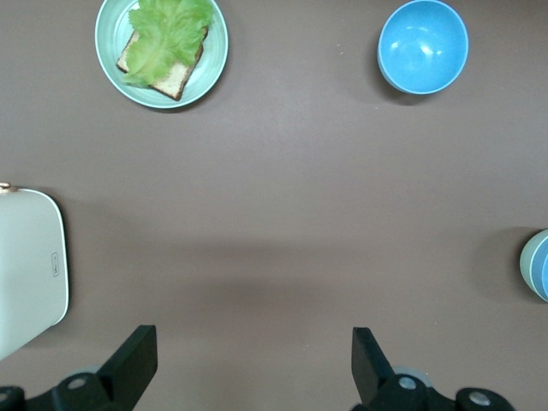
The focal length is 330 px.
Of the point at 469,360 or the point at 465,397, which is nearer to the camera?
the point at 465,397

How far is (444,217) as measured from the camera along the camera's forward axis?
1.871 feet

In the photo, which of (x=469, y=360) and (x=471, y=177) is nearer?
(x=471, y=177)

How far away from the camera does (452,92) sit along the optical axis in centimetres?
54.4

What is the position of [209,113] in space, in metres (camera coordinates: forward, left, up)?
(0.535, 0.109, 0.155)

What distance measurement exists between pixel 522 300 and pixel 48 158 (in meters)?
0.86

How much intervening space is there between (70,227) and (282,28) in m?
0.48

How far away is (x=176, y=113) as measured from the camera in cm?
53.3

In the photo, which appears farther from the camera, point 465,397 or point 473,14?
point 473,14

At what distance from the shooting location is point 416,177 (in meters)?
0.56

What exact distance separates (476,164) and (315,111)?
0.950ft

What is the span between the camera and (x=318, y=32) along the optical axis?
0.53 m

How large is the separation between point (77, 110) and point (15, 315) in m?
0.31

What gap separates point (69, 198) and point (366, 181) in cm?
49.4

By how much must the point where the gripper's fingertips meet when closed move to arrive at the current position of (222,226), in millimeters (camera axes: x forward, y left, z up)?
(392, 81, 33)

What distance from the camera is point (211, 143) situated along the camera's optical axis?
0.54m

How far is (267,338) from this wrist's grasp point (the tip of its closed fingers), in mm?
455

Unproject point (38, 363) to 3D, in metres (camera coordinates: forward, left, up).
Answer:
(0.581, 0.420, -0.272)

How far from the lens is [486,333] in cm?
60.1

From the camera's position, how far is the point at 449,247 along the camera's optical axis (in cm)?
57.8

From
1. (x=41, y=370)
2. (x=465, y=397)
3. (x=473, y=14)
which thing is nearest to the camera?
(x=465, y=397)

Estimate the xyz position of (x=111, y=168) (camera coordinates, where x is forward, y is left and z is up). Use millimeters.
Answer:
(541, 270, 67)

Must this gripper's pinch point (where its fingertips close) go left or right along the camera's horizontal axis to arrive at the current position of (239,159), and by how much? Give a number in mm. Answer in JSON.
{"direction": "left", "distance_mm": 51}

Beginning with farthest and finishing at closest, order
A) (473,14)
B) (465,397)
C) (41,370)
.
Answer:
(41,370)
(473,14)
(465,397)

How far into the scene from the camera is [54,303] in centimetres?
51.6

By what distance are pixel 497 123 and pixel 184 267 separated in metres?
0.58

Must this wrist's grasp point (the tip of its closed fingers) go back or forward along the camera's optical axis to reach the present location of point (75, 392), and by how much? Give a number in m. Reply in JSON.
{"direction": "back", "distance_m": 0.065}
